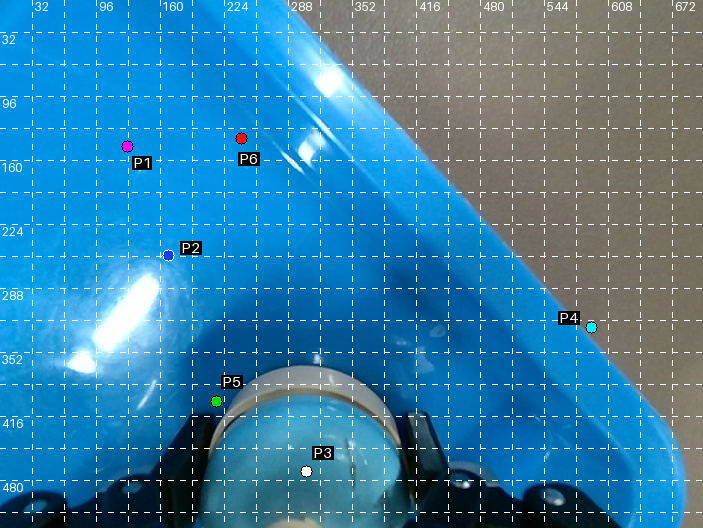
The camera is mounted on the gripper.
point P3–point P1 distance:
10.5 centimetres
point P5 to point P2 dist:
5.0 centimetres
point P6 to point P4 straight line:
12.6 centimetres
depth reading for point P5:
15.4 centimetres
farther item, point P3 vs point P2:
point P2
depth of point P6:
13.9 centimetres
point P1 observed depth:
13.9 centimetres
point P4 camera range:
15.8 centimetres
